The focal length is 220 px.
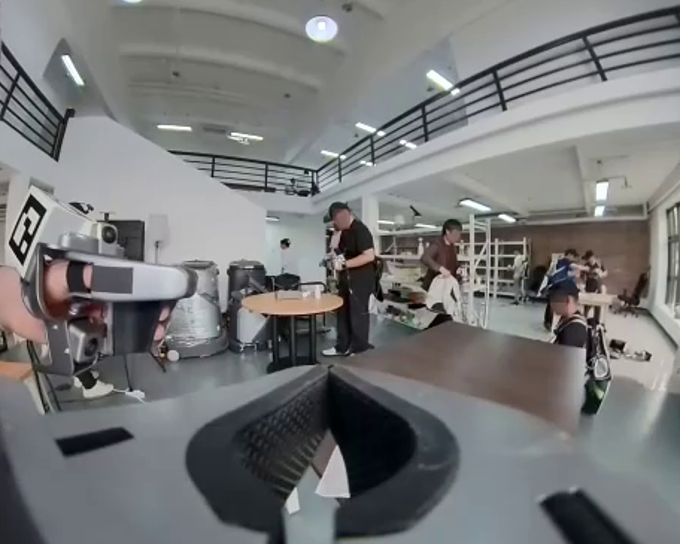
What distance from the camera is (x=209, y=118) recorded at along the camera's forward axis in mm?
5084

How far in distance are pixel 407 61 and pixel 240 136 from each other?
5.465 meters

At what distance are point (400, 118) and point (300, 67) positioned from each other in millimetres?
2799

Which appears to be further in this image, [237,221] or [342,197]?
[342,197]

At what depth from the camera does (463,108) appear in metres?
2.519

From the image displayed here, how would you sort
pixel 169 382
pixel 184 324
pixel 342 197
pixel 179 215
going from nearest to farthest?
pixel 169 382
pixel 184 324
pixel 179 215
pixel 342 197

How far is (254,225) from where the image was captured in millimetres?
3875

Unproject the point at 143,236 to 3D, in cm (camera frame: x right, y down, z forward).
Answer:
(-293.3, -49.7, 269.9)

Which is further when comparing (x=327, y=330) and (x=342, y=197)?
(x=342, y=197)

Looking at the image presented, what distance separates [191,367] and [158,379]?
0.376m

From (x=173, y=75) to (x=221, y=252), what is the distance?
14.490 feet

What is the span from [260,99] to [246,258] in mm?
4298

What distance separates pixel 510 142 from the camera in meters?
1.970

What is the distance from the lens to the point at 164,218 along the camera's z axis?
2820 mm

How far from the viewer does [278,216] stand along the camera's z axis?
18.316 feet

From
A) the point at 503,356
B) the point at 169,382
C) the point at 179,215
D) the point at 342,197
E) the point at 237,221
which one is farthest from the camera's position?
the point at 342,197

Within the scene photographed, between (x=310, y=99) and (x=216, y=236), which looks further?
(x=310, y=99)

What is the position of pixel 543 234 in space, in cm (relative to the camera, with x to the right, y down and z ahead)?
(534.7, -89.3, 473.3)

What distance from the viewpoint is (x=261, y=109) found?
16.601 ft

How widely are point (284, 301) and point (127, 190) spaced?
10.162 ft

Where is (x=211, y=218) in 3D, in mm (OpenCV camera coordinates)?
(-2162, -883, 3394)

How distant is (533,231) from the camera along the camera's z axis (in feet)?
16.302

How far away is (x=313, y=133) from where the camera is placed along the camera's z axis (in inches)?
216.69
